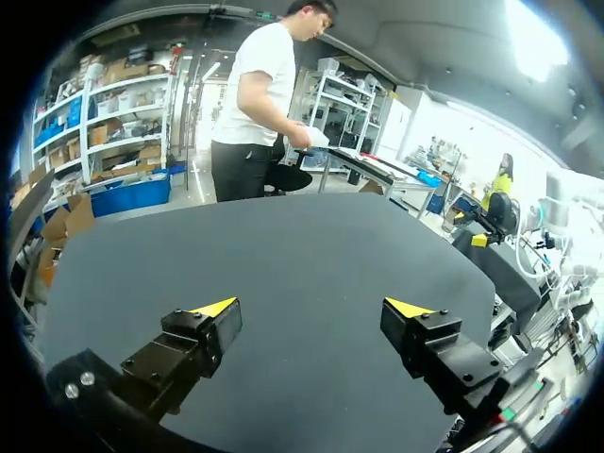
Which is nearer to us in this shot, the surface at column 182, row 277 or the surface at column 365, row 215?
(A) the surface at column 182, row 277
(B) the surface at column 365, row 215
A

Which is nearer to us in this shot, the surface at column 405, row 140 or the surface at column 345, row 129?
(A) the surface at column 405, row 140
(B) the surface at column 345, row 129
B

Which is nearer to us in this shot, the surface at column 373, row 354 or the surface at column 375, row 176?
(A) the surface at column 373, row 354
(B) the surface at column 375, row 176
A

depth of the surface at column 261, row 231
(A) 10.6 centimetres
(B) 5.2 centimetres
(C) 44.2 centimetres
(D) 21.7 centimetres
C

